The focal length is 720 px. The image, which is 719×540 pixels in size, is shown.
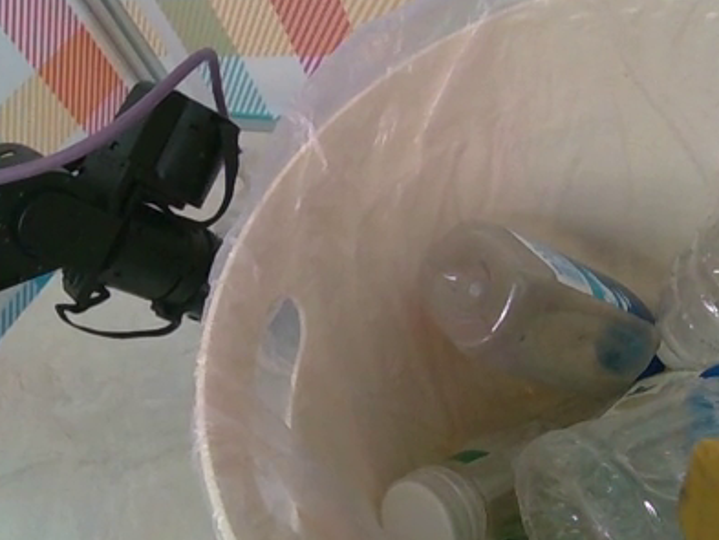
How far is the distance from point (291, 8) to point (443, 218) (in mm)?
470

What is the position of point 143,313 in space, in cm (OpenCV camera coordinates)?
(-21.4, 4.3, 70.5)

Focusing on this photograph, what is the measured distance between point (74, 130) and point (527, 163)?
694mm

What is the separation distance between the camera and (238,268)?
243 millimetres

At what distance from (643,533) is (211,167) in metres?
0.305

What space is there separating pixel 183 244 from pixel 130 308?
1.018ft

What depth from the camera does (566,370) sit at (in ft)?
1.057

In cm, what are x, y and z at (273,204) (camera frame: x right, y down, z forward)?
(-3.1, -2.4, 25.8)

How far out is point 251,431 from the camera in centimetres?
21.5

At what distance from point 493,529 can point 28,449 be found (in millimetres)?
494

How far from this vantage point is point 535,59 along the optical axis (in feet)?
0.957

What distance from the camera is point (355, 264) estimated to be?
30.1 cm

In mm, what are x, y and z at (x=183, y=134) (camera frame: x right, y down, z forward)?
(-102, -79, 408)

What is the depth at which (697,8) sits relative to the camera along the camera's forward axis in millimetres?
266

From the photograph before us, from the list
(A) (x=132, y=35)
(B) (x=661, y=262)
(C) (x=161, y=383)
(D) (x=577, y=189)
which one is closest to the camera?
(D) (x=577, y=189)

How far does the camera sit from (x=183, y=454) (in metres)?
0.580

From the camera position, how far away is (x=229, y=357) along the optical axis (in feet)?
0.744

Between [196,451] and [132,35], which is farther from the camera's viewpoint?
[132,35]

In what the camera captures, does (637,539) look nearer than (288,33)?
Yes

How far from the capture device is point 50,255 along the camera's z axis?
38.0 centimetres

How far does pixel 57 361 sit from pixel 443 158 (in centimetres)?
54.3

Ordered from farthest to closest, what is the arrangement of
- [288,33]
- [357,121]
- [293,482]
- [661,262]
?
[288,33] → [661,262] → [357,121] → [293,482]

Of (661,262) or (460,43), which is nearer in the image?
(460,43)
